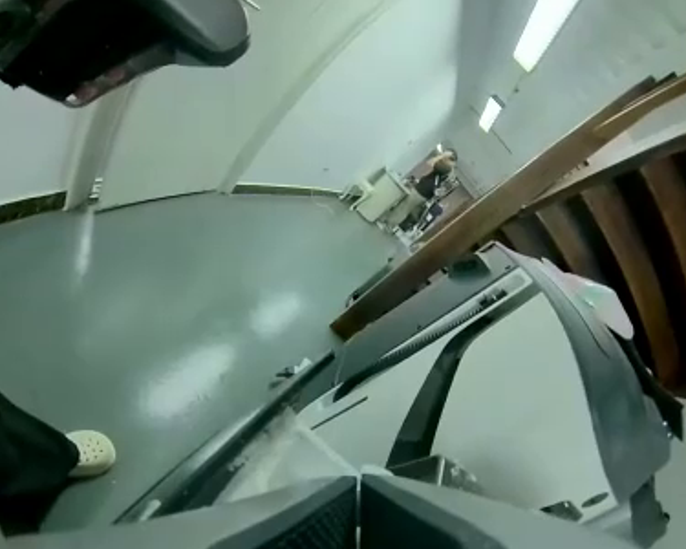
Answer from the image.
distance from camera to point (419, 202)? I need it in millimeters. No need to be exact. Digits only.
4137
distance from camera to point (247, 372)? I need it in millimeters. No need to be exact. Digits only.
1096
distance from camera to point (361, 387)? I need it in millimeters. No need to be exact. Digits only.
620
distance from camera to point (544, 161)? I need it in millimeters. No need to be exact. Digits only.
1151
